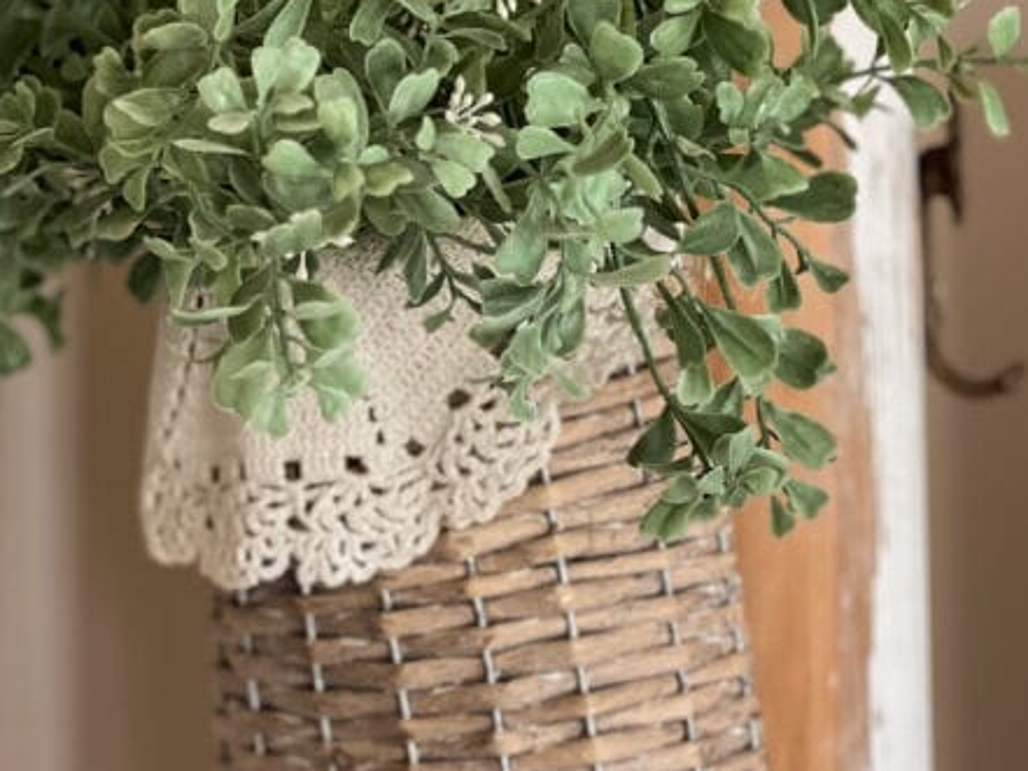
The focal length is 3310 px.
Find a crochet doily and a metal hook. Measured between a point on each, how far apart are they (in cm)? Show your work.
Crochet doily: at (353, 457), depth: about 88.8 cm
Metal hook: at (954, 199), depth: about 105.7 cm
Gap in the image plane: about 20.4 cm
Depth gap = 105.7 - 88.8 = 16.9 cm
Straight-line distance = sqrt(gap in the image plane^2 + depth gap^2) = sqrt(20.4^2 + 16.9^2) = 26.5 cm
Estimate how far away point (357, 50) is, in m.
0.808
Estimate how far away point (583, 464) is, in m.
0.894
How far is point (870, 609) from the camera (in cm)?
100.8
